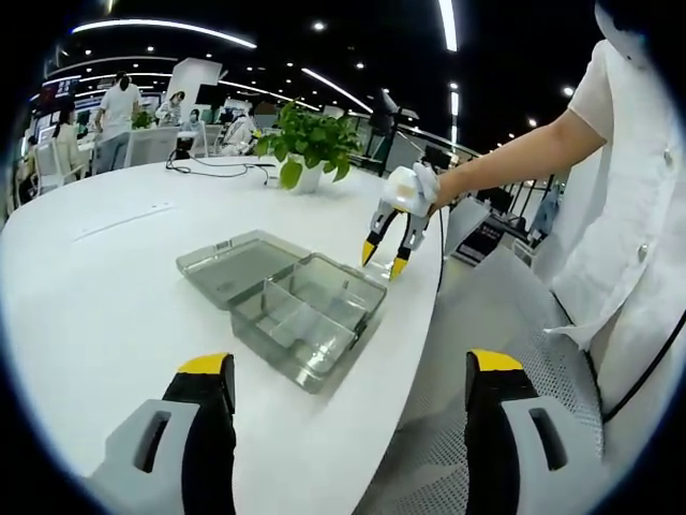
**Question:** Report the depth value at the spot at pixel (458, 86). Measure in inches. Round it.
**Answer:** About 113 in.

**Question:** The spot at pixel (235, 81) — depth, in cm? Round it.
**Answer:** About 362 cm.

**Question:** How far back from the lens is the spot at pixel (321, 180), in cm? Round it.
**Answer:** About 102 cm.

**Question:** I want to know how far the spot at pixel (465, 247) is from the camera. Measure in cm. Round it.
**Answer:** About 284 cm.

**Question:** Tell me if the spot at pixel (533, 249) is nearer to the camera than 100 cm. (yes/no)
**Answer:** No.

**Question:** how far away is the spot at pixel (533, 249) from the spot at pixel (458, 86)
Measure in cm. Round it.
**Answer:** About 313 cm.

